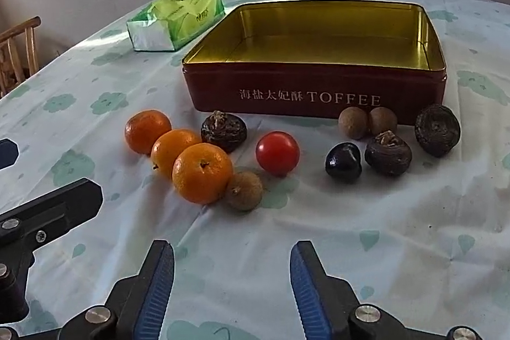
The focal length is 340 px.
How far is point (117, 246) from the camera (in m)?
0.226
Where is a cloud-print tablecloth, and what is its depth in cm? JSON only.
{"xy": [482, 229], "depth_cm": 16.7}
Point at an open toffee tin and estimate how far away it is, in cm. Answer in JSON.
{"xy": [315, 88], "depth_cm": 26.7}
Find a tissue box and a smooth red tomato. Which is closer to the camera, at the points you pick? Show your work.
Tissue box: at (177, 20), depth ≈ 44.5 cm
Smooth red tomato: at (278, 153), depth ≈ 23.2 cm
Depths: 23.2 < 44.5
Answer: smooth red tomato
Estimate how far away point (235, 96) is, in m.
0.303
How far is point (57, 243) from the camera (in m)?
0.239
